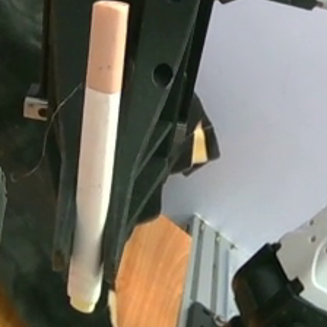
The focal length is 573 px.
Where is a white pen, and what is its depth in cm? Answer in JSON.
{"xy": [89, 183], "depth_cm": 20.7}
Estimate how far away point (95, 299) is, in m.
0.223
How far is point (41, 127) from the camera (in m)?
0.444
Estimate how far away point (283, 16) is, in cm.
74.5
